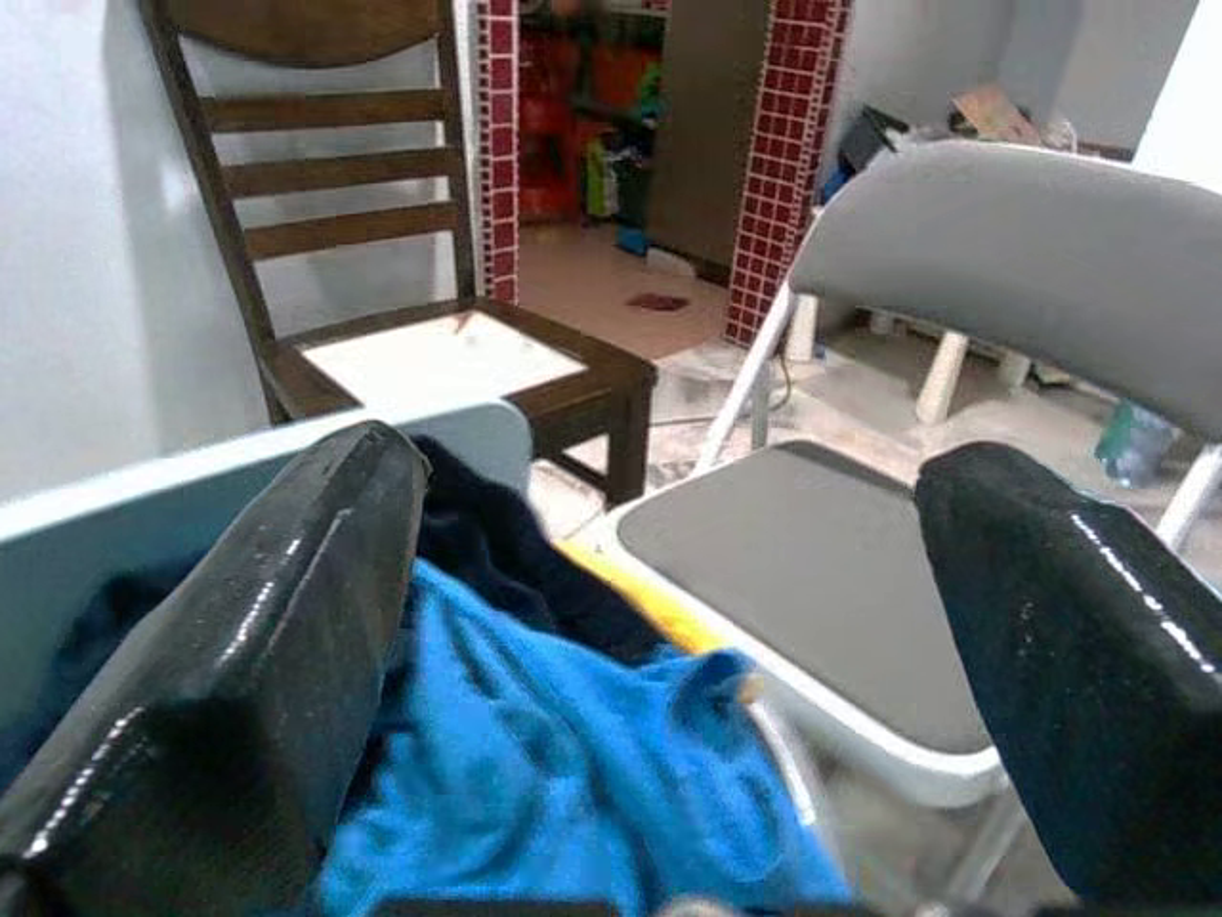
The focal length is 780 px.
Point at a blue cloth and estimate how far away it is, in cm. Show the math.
Position in the image: (554, 772)
Edge pixels: (384, 739), (839, 875)
Apparent span = √((839 - 384)² + (875 - 739)²) = 475 px
True span ≈ 15.0 cm
Distance from the camera = focal length × true span / apparent span = 780 × 15.0 / 475 = 24.6 cm
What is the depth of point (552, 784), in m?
0.242
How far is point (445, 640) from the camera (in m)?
0.273
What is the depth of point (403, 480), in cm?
9.3
